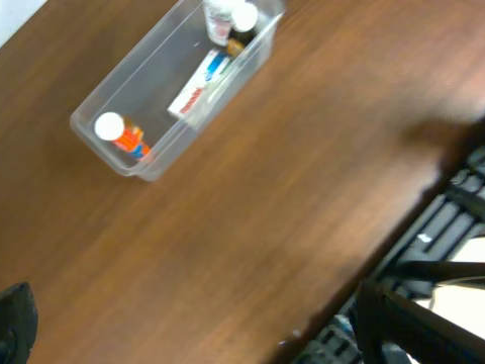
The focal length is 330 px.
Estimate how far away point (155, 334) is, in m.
0.466
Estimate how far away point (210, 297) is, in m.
0.464
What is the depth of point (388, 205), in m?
0.453
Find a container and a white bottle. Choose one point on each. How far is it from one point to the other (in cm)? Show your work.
Container: at (136, 92), depth ≈ 51.9 cm
White bottle: at (217, 26), depth ≈ 50.7 cm
Gap across the image ≈ 16.1 cm
Depth gap = 51.9 - 50.7 = 1.2 cm
Total distance = √(gap across the image² + depth gap²) = √(16.1² + 1.2²) = 16.1 cm
